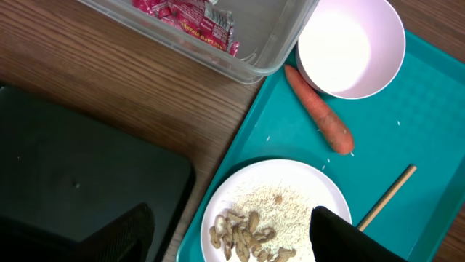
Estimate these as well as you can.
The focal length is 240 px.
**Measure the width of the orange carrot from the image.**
Approximately 0.02 meters.

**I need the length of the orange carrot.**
It's 0.13 meters long.

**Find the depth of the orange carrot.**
It's roughly 0.28 meters from the lens.

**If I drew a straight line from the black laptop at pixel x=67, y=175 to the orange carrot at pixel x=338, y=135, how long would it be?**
~0.33 meters

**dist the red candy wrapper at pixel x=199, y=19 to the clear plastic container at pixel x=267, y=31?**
Estimated: 0.09 meters.

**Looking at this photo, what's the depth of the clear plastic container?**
It's about 0.29 meters away.

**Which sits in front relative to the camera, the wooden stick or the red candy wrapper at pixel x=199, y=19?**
The red candy wrapper is closer.

